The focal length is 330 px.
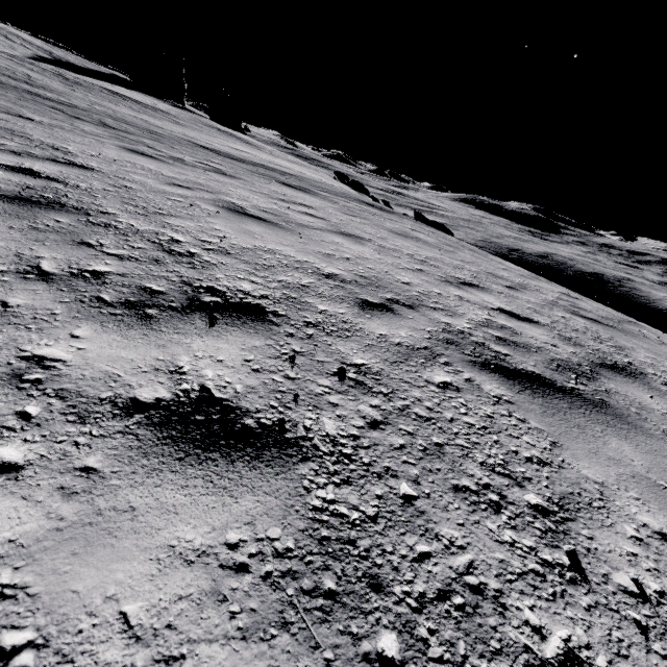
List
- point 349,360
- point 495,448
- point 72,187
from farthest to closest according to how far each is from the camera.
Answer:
point 72,187, point 349,360, point 495,448

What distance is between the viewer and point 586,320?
5383mm

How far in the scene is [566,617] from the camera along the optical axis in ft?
3.46

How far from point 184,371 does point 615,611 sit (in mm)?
1849

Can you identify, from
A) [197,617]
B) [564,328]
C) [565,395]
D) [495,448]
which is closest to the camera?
[197,617]

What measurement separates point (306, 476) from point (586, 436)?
1887 mm

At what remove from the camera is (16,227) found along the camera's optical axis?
7.61 ft

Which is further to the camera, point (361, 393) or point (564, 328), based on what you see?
point (564, 328)

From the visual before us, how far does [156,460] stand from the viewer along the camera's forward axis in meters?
1.12

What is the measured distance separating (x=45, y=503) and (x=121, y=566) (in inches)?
11.4

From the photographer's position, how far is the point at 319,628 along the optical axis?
2.78 ft

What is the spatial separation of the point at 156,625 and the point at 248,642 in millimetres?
214

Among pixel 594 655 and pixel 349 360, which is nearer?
pixel 594 655

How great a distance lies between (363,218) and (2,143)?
21.3 ft

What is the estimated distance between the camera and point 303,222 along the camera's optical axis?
5613 mm

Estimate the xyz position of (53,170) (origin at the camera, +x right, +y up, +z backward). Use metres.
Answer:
(-3.27, 1.91, -3.90)

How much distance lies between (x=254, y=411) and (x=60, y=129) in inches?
337

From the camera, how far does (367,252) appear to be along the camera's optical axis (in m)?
4.98

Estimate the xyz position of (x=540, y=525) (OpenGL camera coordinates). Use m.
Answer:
(0.84, -0.78, -1.35)

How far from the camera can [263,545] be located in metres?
0.98

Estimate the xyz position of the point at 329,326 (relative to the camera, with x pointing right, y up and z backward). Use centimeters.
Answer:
(-3, 5, -239)

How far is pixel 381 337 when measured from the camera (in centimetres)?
249

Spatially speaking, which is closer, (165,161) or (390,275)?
(390,275)
